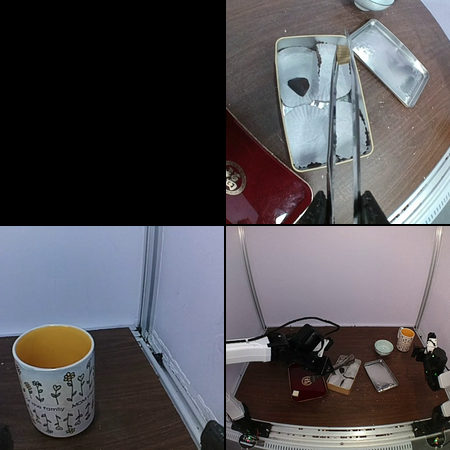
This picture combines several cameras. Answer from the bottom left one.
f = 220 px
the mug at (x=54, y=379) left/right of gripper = left
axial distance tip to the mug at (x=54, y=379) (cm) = 9.8
